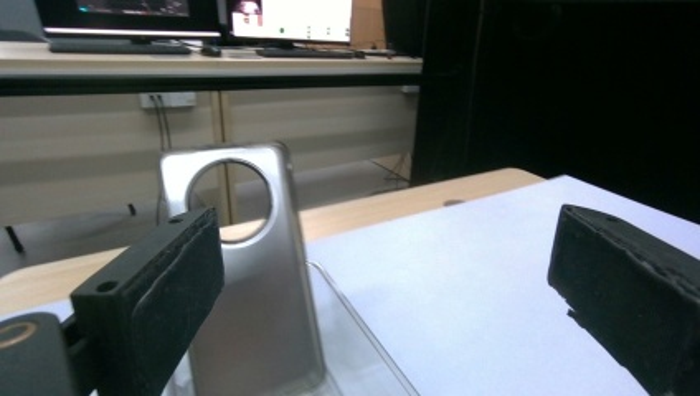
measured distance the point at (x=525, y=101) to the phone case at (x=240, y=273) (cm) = 153.2
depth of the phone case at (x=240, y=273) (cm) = 22.2
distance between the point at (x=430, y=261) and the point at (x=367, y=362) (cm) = 20.2
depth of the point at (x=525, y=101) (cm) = 146.0
